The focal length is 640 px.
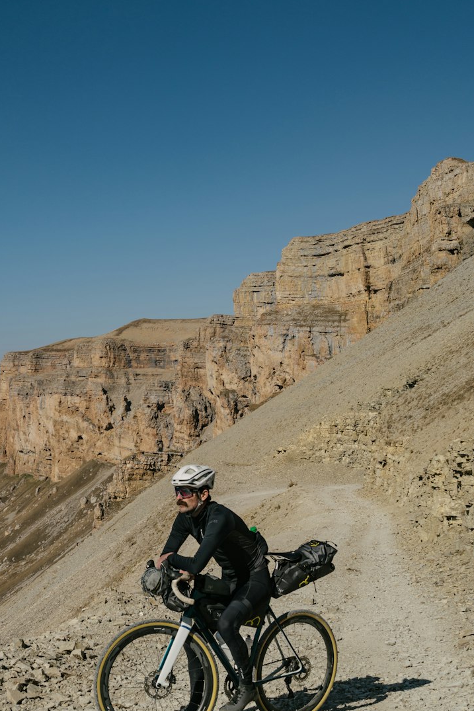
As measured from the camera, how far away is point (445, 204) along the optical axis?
2355 inches

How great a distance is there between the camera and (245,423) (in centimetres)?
4831

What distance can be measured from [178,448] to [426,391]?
173ft

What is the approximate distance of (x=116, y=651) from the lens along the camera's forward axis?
5061 millimetres

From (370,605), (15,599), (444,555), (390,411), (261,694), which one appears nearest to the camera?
(261,694)

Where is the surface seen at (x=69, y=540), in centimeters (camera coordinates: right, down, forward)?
(-1718, 1901, 6404)

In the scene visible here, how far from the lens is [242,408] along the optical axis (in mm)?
70276

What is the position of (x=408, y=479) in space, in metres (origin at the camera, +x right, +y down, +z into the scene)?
(5.17, 3.75, 19.40)

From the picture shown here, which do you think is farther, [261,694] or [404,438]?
[404,438]

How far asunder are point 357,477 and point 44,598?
1705 cm

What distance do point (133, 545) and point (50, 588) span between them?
22.5 feet

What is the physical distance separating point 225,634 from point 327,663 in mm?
1252

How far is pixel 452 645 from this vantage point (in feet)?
24.1

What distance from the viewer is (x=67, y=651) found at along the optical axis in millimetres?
7510

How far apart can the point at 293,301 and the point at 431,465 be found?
6336cm

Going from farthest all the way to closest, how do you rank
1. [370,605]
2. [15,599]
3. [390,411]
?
[15,599], [390,411], [370,605]

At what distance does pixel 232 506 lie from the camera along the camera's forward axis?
27.2 metres

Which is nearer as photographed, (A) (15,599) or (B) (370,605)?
(B) (370,605)

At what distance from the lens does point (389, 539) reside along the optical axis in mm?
14684

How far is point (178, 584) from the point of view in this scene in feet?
16.9

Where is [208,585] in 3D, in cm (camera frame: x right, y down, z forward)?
(-23, 190, 517)

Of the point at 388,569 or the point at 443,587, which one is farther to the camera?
the point at 388,569

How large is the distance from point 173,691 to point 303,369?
5952 centimetres
